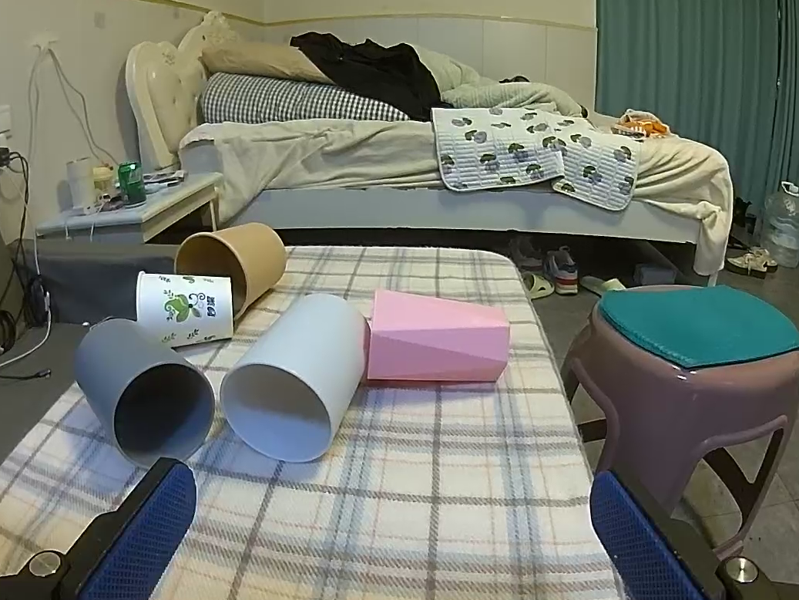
<question>Which vertical rule-of-thirds line is the brown paper cup @ (x=234, y=264) farther from: left or right?</question>
<answer>Right</answer>
<question>Which side edge of the frame is the grey cup @ (x=149, y=388) closest to: right or left?</question>
<answer>Left</answer>
